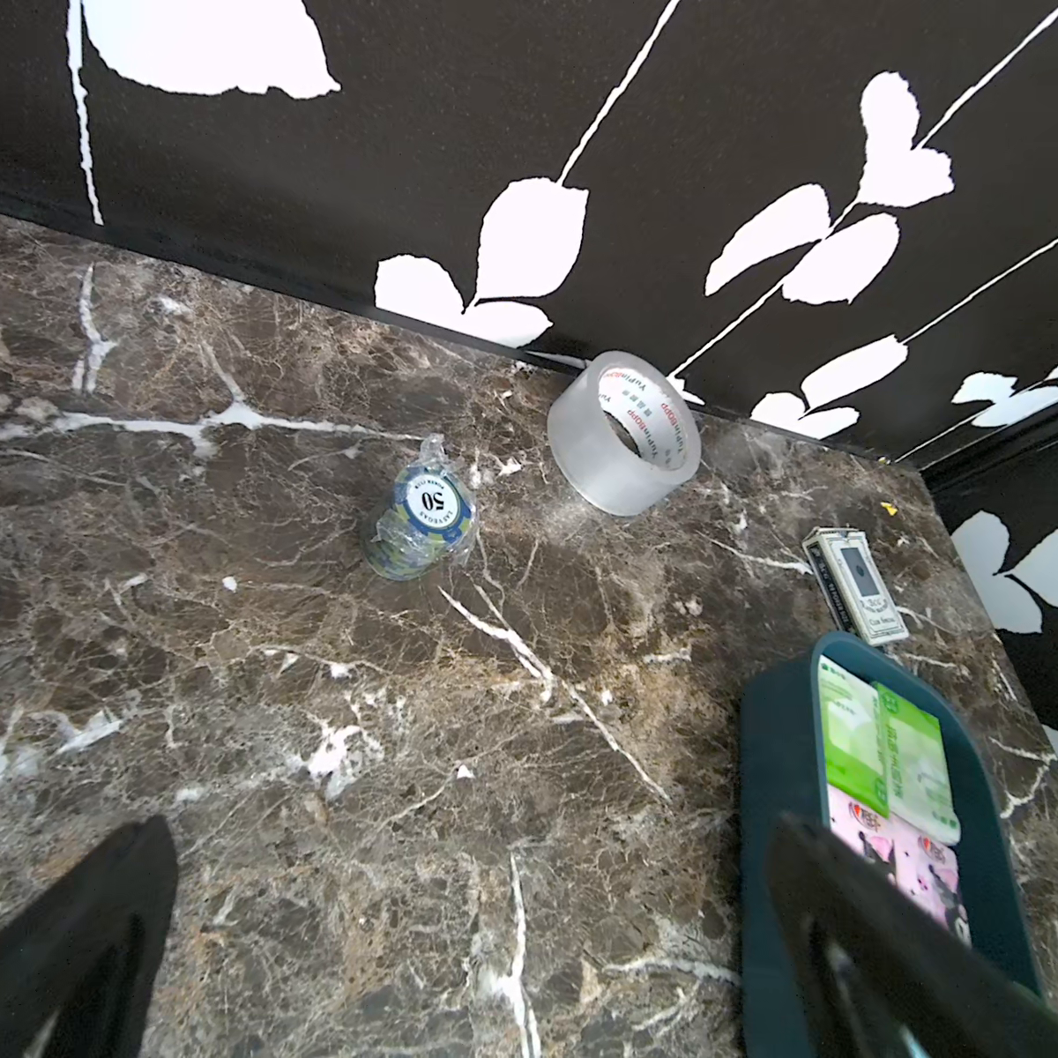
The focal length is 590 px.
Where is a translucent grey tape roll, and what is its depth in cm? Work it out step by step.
Position in the image: (623, 479)
Edges: (571, 384), (674, 487)
Size in the image = sqrt((674 - 571)**2 + (487 - 384)**2) = 146 px
Physical size ~ 9.2 cm
Depth = focal length * physical size / size in the image = 590 * 9.2 / 146 = 37.2 cm
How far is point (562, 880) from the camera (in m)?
0.28
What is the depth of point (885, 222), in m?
0.41
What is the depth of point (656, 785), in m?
0.33
